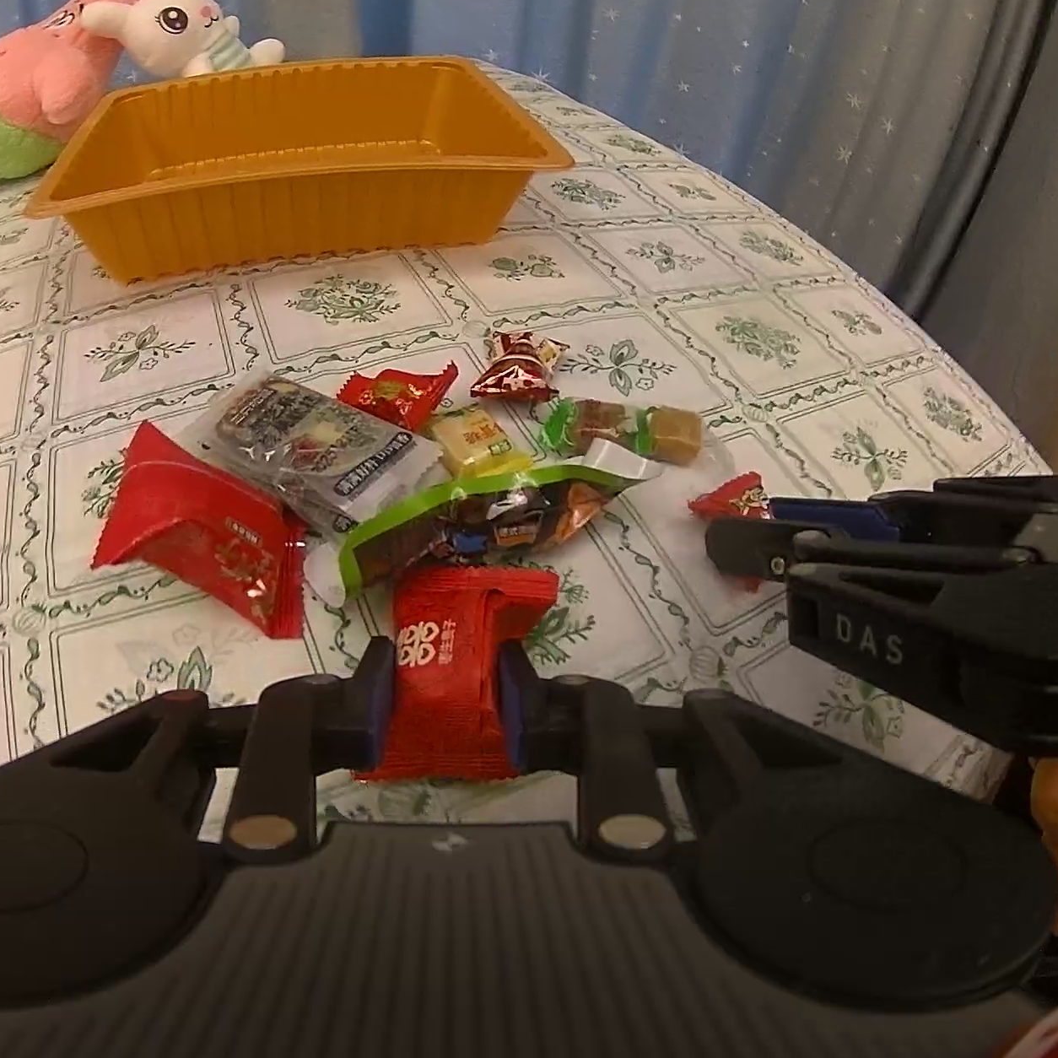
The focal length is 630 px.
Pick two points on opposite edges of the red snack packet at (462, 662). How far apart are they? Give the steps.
Real size ≈ 5.5 cm
Opposite edges: (439, 780), (482, 565)
Size in pixels = √((482 - 439)² + (780 - 565)²) = 219 px
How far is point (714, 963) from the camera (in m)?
0.040
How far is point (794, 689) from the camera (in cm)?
17.7
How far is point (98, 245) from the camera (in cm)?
25.9
